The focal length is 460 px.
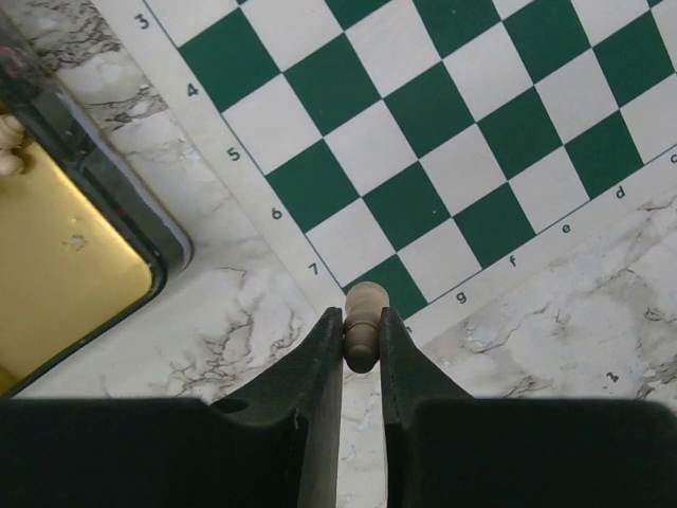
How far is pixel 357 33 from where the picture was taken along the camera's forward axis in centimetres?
23.1

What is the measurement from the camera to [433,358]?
0.27 meters

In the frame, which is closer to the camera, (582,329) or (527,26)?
(527,26)

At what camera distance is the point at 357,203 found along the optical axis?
0.25 metres

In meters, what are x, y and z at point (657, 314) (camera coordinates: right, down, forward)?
(0.202, 0.039, 0.269)

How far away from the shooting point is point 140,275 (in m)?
0.26

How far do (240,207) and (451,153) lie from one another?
0.385 feet

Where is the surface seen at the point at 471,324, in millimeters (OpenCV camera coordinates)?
(80, 42, 269)

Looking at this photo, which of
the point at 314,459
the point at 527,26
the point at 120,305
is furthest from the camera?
the point at 120,305

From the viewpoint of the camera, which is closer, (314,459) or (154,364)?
(314,459)

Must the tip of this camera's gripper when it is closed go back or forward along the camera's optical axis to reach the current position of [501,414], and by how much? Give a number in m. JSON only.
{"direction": "back", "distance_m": 0.116}

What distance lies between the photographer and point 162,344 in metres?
0.27

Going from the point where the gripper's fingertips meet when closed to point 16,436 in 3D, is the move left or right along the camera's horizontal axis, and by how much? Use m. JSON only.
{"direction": "left", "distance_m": 0.031}

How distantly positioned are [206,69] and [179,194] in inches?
2.55

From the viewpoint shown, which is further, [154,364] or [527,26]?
[154,364]

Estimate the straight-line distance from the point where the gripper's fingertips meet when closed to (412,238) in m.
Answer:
0.12

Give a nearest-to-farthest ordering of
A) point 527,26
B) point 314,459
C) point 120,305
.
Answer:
point 314,459, point 527,26, point 120,305

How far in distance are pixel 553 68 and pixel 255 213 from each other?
178mm

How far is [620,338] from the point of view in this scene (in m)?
0.27

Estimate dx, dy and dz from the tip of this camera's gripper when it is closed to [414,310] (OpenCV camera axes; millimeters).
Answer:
(36, 13, 117)

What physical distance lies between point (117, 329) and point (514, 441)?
0.27 meters

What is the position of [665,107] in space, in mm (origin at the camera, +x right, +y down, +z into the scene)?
(185, -83, 240)

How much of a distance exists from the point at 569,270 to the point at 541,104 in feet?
0.32

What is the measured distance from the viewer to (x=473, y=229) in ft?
0.83

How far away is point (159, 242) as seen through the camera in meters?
0.22

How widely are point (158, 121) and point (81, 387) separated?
6.18 inches

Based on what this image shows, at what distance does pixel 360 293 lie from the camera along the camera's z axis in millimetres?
165
